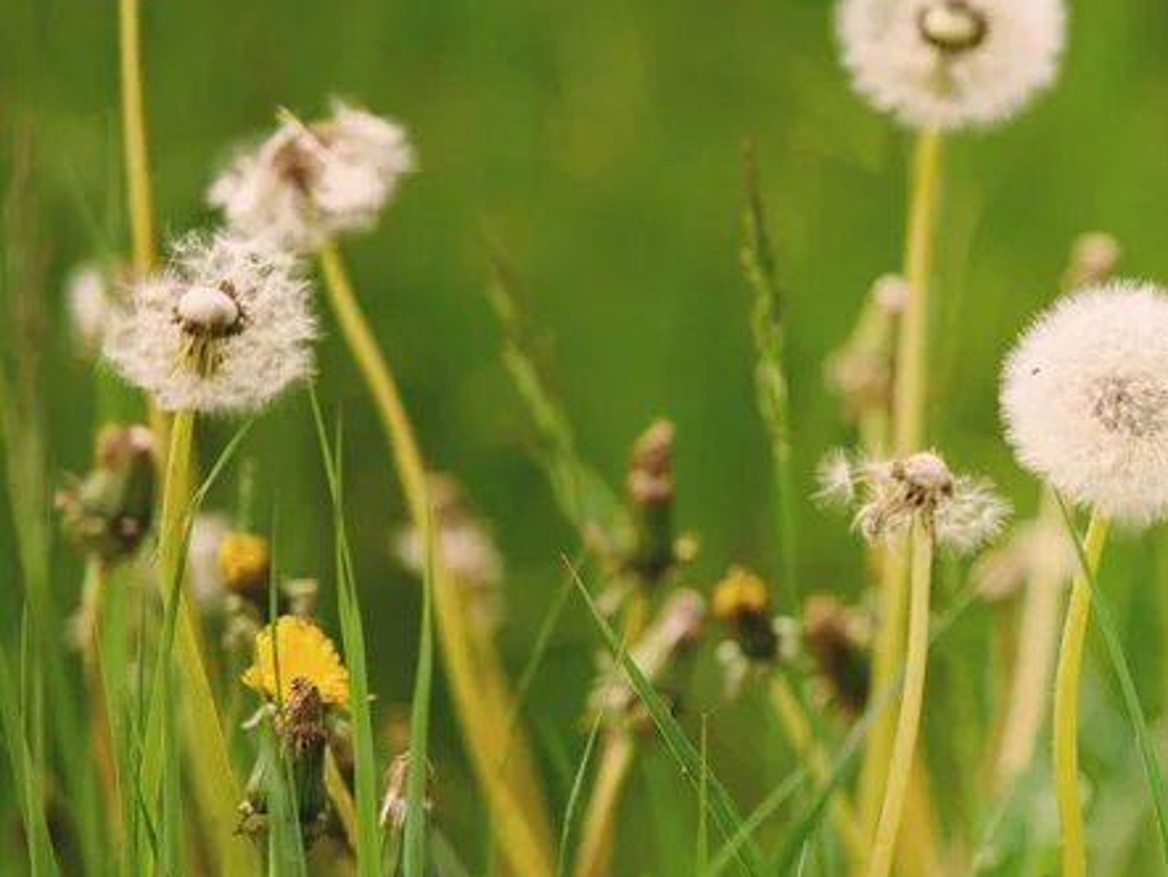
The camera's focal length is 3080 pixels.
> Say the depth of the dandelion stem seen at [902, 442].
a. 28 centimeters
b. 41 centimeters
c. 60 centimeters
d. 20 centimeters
c. 60 centimeters
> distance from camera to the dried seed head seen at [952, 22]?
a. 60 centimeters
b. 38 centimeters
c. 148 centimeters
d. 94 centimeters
a. 60 centimeters
